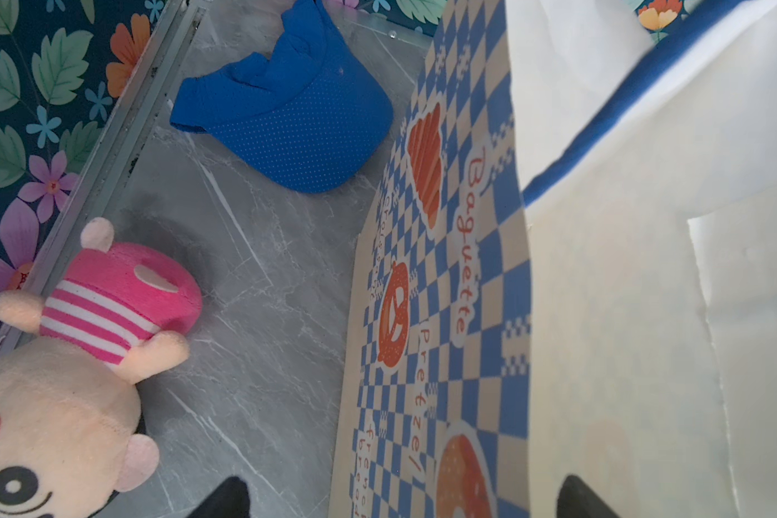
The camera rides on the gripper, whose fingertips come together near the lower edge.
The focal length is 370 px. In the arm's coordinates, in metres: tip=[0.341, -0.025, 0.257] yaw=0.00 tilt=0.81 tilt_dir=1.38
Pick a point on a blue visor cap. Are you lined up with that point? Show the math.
Blue visor cap: pixel (298, 115)
Going straight down, the gripper lands at: (364, 461)
Offset right in the picture: about -0.059 m
Offset up in the picture: about 0.270 m
Picture right, in the arm's axes = (cos(yaw), sin(yaw)) = (cos(0.00), sin(0.00)) = (1.000, 0.000)
Picture up, in the arm's axes = (-sin(yaw), cos(yaw)) = (0.000, 1.000)
Move = offset right * picture right + offset up * picture up = -0.059 * (1.000, 0.000) + 0.270 * (0.000, 1.000) = (-0.059, 0.270) m
Target = tip + move = (0.341, -0.025) + (-0.059, 0.270) = (0.282, 0.245) m
Distance to move = sqrt((-0.059)^2 + 0.270^2) = 0.276 m
Lined up (within 0.02 m)? 0.276 >= 0.02, so no
